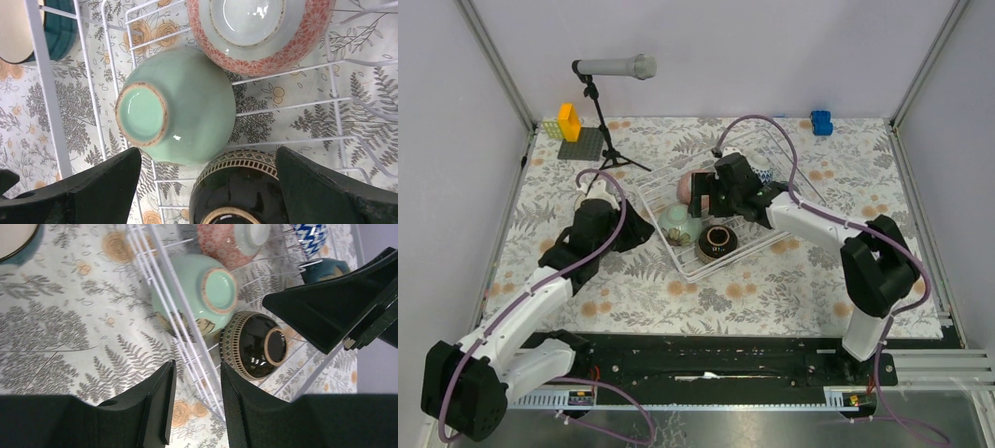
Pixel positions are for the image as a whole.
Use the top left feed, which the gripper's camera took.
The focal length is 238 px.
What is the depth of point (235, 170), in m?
0.192
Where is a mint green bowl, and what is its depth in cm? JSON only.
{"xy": [180, 107], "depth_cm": 17.7}
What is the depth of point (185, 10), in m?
0.257
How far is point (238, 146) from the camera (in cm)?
25.2
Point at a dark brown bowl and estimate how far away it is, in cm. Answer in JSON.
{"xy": [237, 208], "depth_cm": 17.0}
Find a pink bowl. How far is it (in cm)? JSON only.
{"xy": [262, 22], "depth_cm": 14.8}
